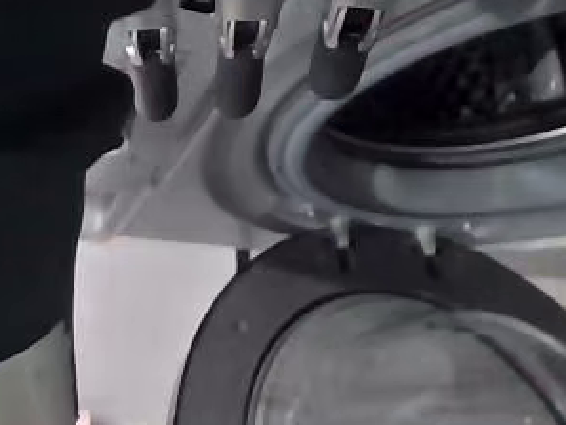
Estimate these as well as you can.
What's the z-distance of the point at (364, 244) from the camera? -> Roughly 0.477 metres.
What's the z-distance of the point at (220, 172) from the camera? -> Roughly 0.378 metres.
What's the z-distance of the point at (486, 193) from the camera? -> Roughly 0.530 metres.
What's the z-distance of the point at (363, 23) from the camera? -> Roughly 0.153 metres.
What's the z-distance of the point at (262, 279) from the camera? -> Roughly 0.454 metres.
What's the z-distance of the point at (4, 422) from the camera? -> Roughly 0.068 metres.
